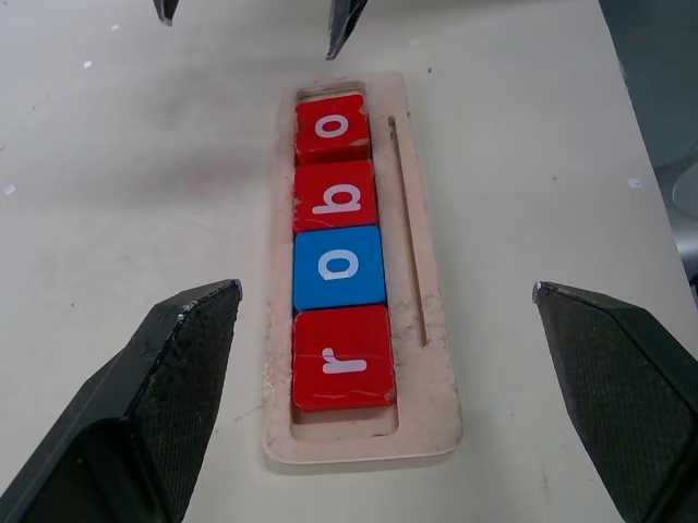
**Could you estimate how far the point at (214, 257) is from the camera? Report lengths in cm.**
About 17.1 centimeters.

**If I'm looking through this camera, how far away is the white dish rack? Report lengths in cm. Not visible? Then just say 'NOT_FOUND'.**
NOT_FOUND

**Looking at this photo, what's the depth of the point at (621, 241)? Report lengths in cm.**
It's roughly 15.9 centimeters from the lens.

